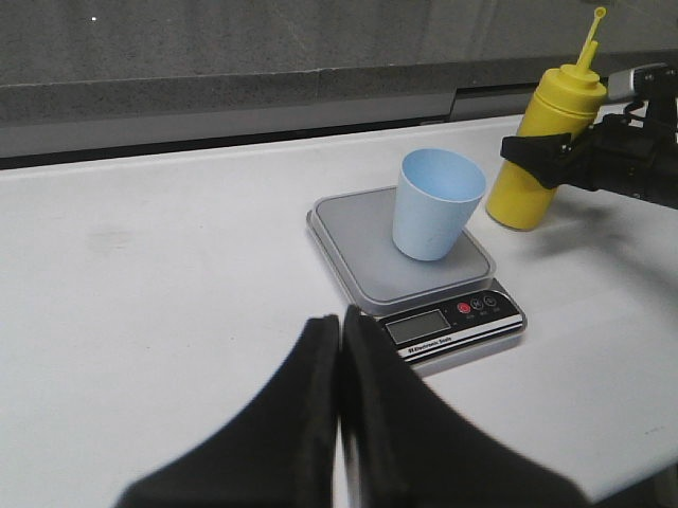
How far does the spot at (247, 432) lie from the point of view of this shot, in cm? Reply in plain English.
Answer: The camera's distance to the spot at (247, 432) comes out to 7.2 cm.
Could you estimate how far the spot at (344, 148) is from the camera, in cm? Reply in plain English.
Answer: From where the picture was taken, the spot at (344, 148) is about 66.8 cm away.
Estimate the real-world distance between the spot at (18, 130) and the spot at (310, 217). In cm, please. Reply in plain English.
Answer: The segment joining the spot at (18, 130) and the spot at (310, 217) has a length of 31.3 cm.
